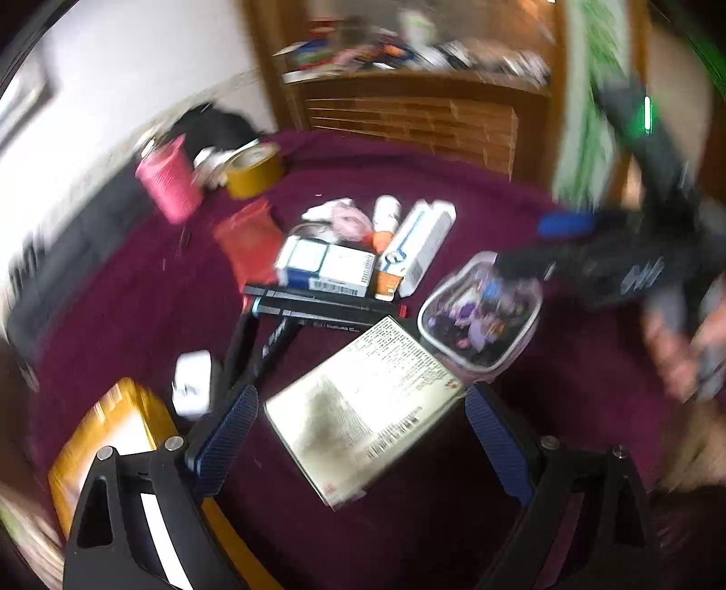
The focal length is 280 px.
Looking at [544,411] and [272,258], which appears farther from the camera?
[272,258]

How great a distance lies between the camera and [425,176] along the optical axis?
0.362 m

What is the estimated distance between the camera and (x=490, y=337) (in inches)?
6.79

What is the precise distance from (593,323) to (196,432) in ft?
0.948

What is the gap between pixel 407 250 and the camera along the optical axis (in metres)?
0.258

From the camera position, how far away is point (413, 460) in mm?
167

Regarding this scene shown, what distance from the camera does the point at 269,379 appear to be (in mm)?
224

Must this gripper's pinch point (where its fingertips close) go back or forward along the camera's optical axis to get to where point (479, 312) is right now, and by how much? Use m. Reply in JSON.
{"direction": "forward", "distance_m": 0.054}

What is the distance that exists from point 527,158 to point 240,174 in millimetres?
878

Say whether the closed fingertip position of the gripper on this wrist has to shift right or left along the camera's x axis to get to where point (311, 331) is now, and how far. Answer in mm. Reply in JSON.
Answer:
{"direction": "left", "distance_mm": 46}

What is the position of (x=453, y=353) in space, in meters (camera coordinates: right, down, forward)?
(0.059, 0.031, 0.175)

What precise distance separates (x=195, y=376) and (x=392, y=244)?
223 mm

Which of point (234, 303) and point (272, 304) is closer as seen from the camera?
point (272, 304)

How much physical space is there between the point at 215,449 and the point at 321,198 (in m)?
0.365

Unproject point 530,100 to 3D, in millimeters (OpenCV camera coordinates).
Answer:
(506, -616, 553)

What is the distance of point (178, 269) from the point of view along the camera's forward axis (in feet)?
1.165

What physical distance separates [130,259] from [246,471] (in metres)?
0.516

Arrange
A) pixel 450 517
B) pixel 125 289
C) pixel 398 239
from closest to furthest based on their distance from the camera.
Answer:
1. pixel 450 517
2. pixel 398 239
3. pixel 125 289

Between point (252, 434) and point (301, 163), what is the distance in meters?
0.449

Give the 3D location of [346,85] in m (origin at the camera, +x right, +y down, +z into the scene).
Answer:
(-0.064, -0.879, 0.856)

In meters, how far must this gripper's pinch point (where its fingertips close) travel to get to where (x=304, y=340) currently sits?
0.122

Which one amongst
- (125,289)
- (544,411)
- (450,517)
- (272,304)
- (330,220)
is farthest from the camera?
(125,289)

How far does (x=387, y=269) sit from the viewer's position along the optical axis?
24.7 centimetres

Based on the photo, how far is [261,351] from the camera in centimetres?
22.4

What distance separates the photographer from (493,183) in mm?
327

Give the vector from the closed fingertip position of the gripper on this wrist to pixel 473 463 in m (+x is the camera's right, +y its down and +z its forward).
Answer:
(0.075, 0.072, 0.026)
